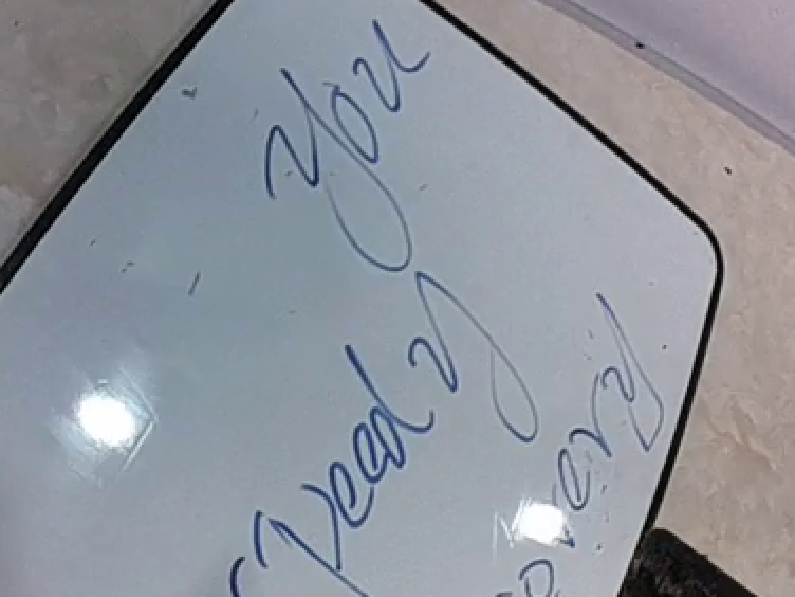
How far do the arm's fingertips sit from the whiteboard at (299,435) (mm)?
177 mm

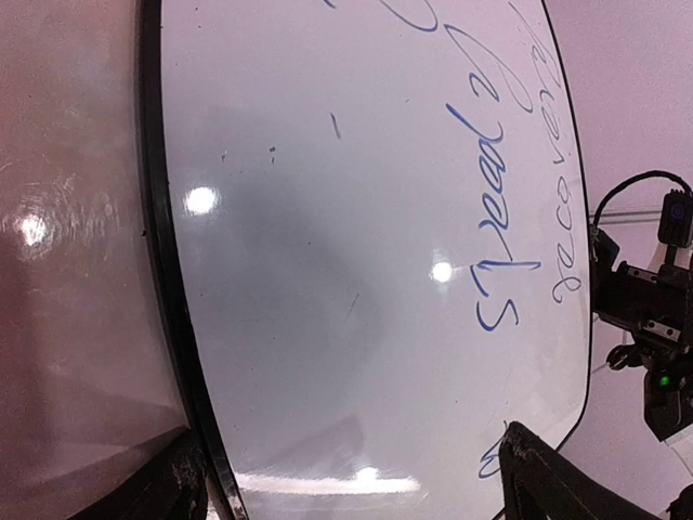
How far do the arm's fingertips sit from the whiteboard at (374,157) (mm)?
107 mm

